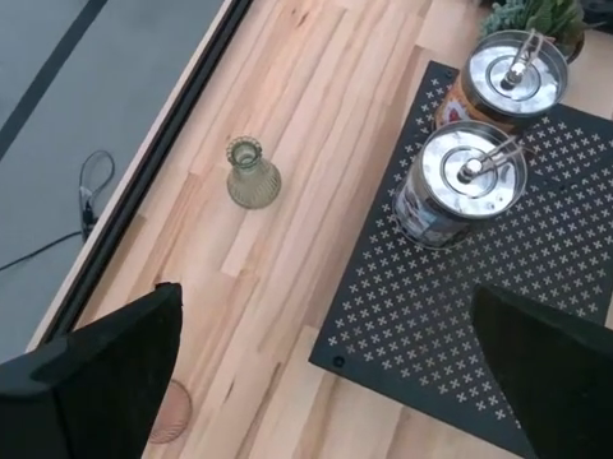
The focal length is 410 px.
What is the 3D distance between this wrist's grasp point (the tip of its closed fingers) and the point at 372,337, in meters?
0.25

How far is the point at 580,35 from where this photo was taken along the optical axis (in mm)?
500

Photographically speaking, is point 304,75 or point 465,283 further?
point 304,75

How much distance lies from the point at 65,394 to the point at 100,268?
0.49 m

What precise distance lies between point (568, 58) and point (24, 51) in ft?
6.20

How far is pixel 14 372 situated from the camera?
2.34 inches

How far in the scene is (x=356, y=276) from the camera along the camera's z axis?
0.36m

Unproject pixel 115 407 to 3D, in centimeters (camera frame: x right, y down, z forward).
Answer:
(-3.4, 3.2, 7.2)

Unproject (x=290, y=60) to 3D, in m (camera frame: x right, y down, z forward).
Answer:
(-0.023, -0.241, 0.590)

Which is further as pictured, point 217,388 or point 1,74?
point 1,74

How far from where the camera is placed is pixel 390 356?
1.127ft

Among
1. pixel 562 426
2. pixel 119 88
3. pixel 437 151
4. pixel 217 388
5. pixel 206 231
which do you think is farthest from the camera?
pixel 119 88

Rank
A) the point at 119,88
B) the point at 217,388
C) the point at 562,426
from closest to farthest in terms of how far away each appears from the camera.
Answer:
the point at 562,426 → the point at 217,388 → the point at 119,88

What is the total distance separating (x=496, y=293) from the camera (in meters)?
0.10

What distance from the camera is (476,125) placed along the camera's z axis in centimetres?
30.7

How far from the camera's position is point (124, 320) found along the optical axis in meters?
0.08

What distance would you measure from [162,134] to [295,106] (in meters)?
0.18

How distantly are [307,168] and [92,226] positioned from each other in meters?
1.14

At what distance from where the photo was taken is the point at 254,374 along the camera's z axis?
469mm

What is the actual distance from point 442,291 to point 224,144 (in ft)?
1.12

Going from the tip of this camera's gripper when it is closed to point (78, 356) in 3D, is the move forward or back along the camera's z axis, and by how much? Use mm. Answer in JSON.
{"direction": "back", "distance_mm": 45}

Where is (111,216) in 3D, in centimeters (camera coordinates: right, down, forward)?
(-24.1, -1.7, 50.3)

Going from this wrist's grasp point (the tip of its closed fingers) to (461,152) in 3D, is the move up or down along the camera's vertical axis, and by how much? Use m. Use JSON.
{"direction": "up", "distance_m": 0.076}

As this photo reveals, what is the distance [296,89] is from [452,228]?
13.78 inches

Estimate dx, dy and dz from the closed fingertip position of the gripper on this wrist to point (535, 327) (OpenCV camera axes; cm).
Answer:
(3.9, 0.0, -2.5)

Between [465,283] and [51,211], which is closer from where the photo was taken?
[465,283]

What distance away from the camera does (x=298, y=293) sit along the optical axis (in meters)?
0.49
